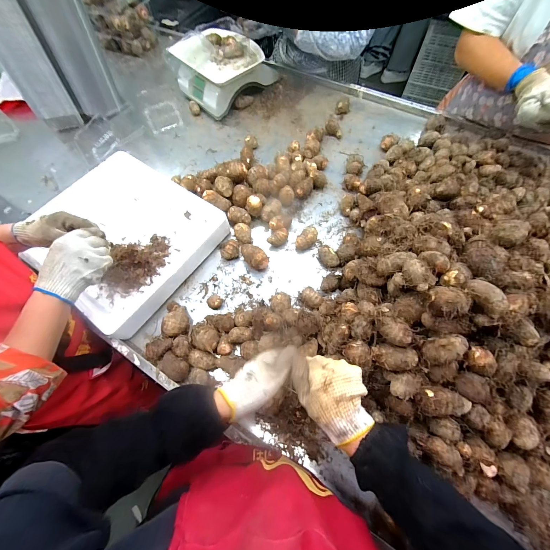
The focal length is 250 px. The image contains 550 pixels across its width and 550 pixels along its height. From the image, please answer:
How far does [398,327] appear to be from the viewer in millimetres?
411

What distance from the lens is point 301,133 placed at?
813mm

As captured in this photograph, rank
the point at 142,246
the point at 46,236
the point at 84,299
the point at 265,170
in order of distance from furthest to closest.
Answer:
1. the point at 265,170
2. the point at 142,246
3. the point at 84,299
4. the point at 46,236

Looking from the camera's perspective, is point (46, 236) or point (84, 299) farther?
point (84, 299)

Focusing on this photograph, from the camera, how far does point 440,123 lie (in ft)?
2.48

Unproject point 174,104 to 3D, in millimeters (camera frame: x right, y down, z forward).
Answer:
(-361, -610, 895)

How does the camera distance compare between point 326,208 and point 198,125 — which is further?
point 198,125

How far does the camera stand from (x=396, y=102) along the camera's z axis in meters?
0.84

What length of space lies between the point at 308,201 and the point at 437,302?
0.44m

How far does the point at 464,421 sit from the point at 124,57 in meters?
1.61

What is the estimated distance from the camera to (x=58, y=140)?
89.3 centimetres

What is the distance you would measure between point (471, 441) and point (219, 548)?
1.366ft

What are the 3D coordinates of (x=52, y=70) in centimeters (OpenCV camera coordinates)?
(-66.2, -61.0, 74.7)

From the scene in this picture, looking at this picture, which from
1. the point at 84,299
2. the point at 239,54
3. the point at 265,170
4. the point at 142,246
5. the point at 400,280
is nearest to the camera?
the point at 400,280

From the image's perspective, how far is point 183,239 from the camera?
0.65m

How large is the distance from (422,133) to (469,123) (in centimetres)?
13.9

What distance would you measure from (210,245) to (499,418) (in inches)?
25.77

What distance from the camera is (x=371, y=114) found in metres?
0.87

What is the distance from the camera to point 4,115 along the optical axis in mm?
903

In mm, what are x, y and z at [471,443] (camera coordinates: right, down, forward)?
(316, 271, 395)

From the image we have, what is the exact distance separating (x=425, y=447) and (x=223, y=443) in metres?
0.34

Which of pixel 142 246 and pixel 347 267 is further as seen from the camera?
pixel 142 246

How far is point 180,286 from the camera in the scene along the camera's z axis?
2.023 feet
